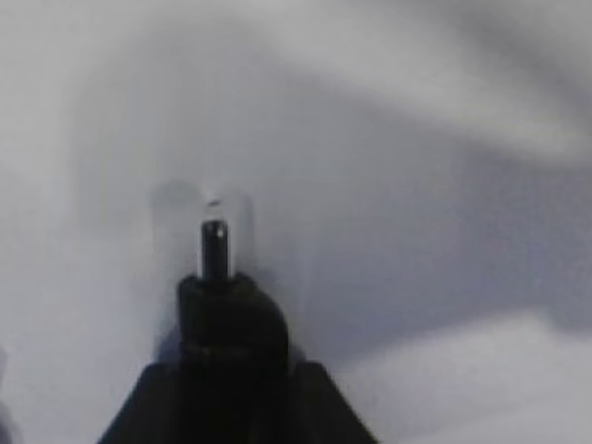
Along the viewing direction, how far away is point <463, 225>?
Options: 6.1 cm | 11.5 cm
11.5 cm
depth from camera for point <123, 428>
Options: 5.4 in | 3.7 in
3.7 in
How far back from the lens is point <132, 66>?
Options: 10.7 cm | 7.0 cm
10.7 cm
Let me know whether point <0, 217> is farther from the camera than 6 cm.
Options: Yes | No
Yes
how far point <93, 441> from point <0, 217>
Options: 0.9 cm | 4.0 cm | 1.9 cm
4.0 cm
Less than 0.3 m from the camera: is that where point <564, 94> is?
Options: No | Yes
Yes
